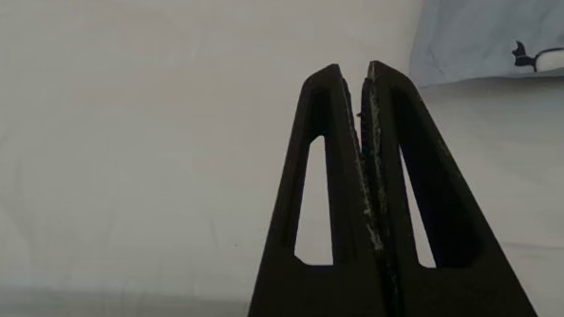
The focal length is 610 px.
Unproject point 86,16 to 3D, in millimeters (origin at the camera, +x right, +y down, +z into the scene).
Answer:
(-189, -138, 598)

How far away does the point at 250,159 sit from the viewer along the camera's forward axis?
45.4 centimetres

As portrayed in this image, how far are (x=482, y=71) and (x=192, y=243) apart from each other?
0.232 m

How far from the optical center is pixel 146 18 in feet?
1.931

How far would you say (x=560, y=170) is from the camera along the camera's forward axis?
42.8 cm

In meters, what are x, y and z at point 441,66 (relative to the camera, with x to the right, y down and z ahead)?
(0.113, -0.065, 0.425)

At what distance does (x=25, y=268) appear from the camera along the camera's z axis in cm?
43.0

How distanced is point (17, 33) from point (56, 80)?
0.301 feet

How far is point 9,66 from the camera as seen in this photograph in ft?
1.803

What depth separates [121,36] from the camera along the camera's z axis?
1.866ft

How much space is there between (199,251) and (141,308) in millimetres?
52

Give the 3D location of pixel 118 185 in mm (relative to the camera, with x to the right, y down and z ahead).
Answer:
(-117, 19, 452)

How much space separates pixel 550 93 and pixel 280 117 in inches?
8.46

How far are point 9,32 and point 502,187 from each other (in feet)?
1.521

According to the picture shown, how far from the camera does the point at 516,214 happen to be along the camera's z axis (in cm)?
40.9

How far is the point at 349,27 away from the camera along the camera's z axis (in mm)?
551

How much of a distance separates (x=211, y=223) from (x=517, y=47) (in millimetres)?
246

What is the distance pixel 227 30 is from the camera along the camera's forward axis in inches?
22.17
